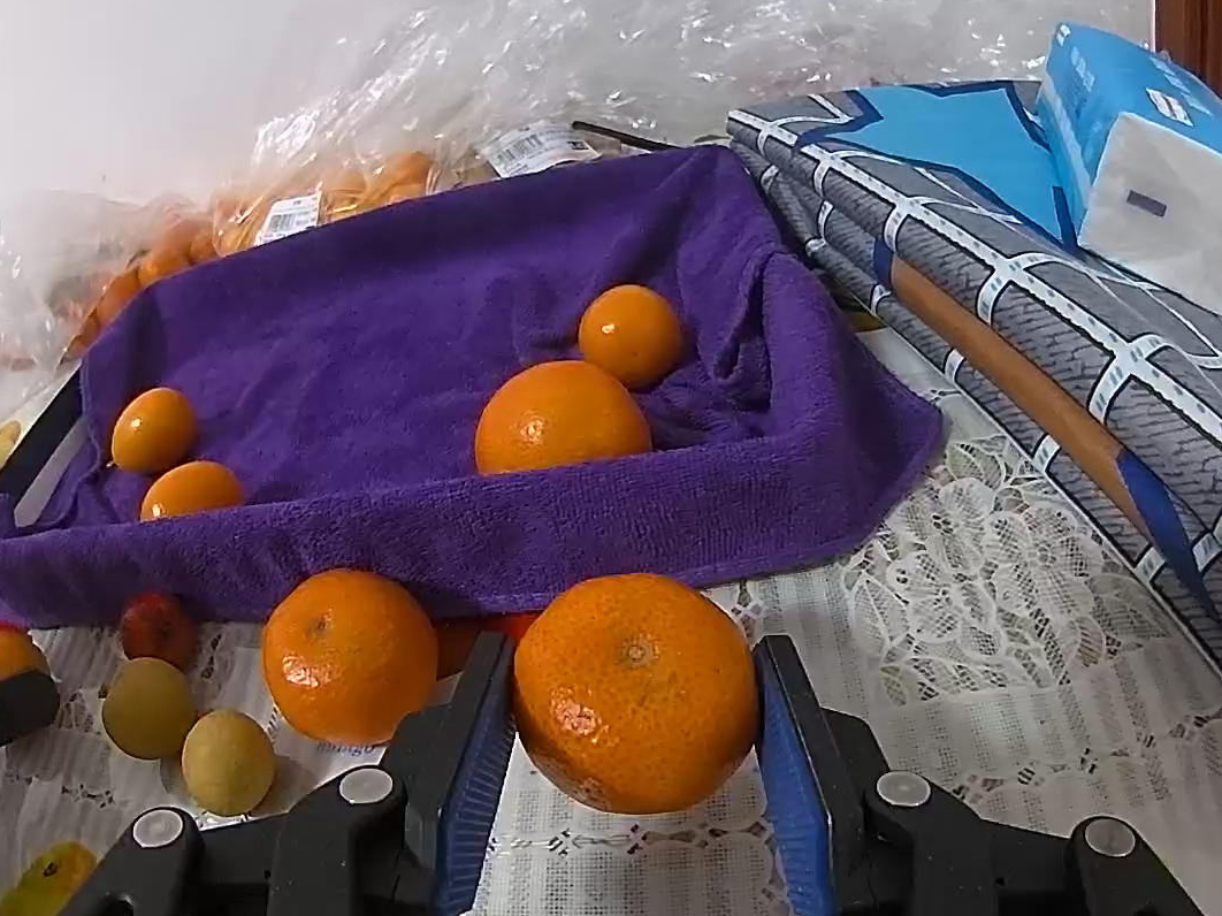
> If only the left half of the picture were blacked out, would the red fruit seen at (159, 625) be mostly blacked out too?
yes
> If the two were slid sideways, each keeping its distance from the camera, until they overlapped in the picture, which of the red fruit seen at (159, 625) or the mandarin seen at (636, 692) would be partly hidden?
the red fruit
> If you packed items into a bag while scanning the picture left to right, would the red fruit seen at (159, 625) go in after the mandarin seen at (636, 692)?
no
